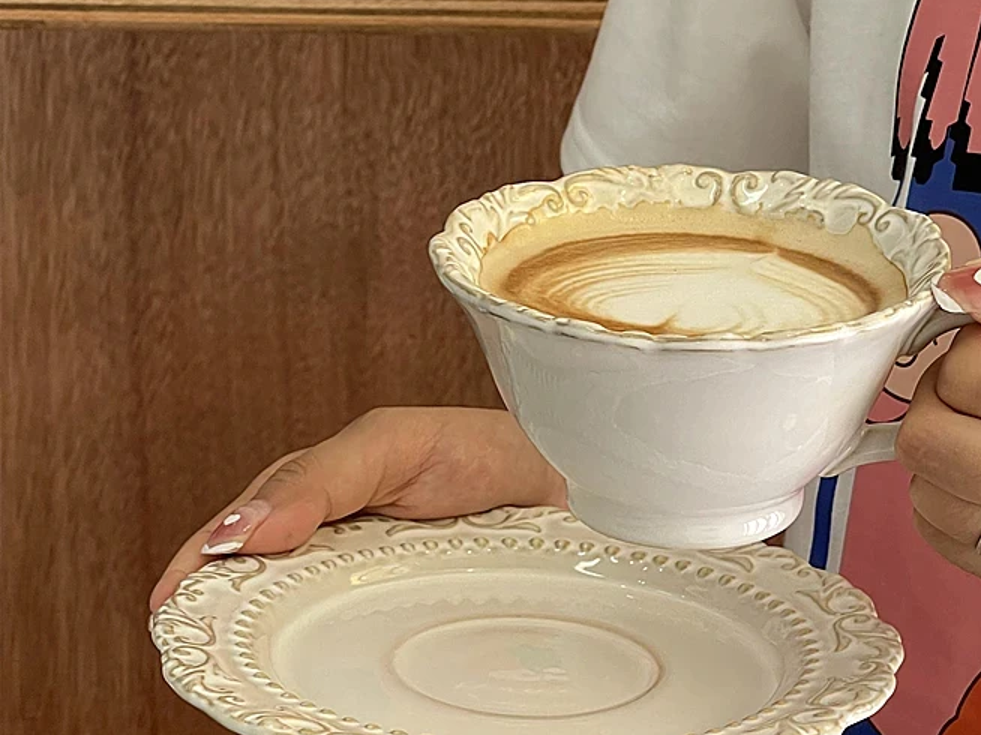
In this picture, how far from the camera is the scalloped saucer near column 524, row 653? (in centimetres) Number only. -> 58.4
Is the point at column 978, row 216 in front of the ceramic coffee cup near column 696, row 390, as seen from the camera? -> no
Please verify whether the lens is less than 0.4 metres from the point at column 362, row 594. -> no
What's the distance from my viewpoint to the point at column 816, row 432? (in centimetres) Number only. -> 49.8
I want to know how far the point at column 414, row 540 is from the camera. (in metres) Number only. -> 0.627
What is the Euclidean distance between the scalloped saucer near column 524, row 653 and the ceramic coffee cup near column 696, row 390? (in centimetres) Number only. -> 12.9
